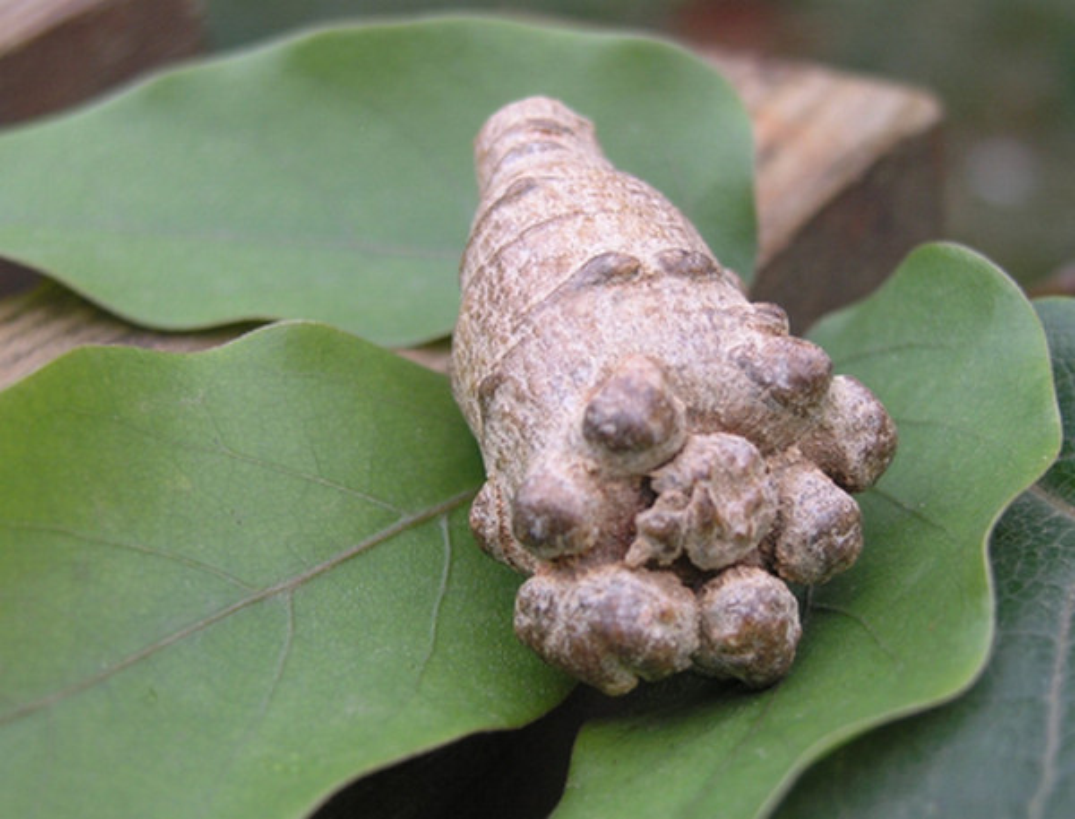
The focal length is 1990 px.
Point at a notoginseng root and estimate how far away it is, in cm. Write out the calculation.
Pixel: (645, 425)
Edges: (506, 108), (758, 683)
Size in the image = √((758 − 506)² + (683 − 108)²) = 628 px
Physical size ≈ 4.7 cm
Depth = focal length × physical size ÷ size in the image = 1990 × 4.7 ÷ 628 = 14.9 cm
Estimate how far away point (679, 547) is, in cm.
14.4
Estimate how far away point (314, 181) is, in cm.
20.4
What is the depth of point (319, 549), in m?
0.16
